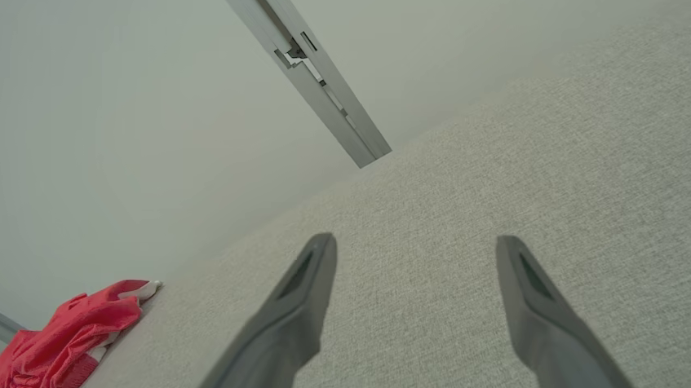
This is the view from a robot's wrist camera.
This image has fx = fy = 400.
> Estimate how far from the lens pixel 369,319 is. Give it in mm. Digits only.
262
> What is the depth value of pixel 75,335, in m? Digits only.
0.510
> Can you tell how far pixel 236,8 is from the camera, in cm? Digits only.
67.9
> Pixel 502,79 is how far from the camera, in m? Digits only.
0.700
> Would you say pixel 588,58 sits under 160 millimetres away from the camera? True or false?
false
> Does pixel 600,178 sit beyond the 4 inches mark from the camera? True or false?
true
